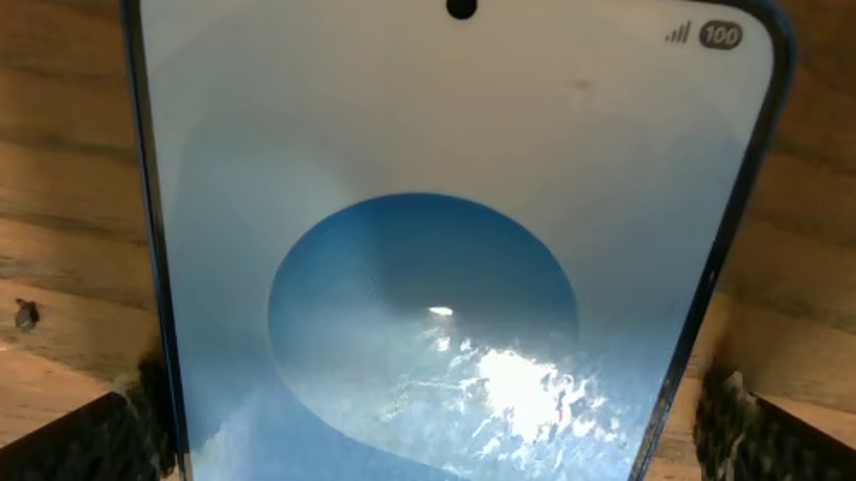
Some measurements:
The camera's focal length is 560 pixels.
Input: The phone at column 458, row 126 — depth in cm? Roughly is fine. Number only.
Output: 7
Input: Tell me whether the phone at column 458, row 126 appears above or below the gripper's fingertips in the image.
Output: above
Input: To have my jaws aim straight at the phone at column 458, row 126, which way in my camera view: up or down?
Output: up
